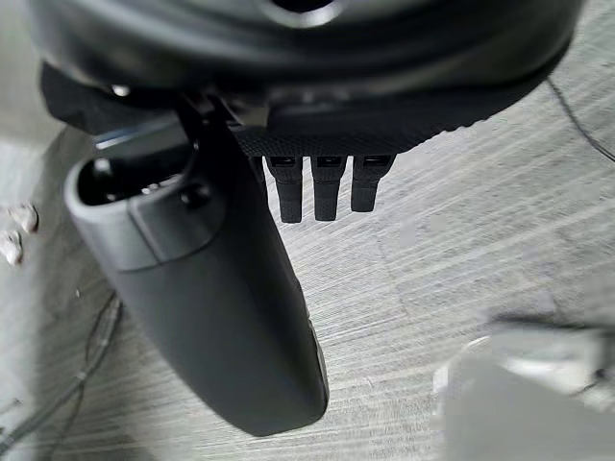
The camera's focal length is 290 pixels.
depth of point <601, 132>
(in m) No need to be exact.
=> 0.49 m
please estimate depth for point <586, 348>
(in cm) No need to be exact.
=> 45 cm
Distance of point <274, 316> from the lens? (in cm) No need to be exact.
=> 7 cm
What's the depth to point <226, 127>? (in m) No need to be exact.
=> 0.06 m
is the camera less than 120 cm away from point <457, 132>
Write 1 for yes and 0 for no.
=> 1
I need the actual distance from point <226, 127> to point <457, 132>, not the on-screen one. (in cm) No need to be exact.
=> 66 cm
